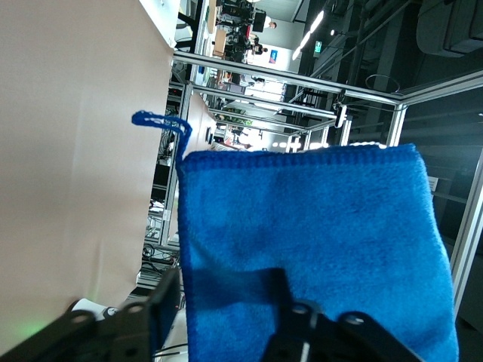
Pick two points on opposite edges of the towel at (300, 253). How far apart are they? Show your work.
True size: about 13.5 cm
Edges: (181, 253), (445, 253)
Size in the image = 445 - 181 = 264 px
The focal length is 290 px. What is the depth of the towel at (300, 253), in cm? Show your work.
Distance from the camera = focal length * true size / size in the image = 290 * 13.5 / 264 = 14.8 cm
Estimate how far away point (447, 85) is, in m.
1.103
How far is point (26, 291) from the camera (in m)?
0.622
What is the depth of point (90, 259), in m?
0.917
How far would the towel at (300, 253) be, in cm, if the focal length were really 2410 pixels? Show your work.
Distance from the camera = focal length * true size / size in the image = 2410 * 13.5 / 264 = 123.2 cm
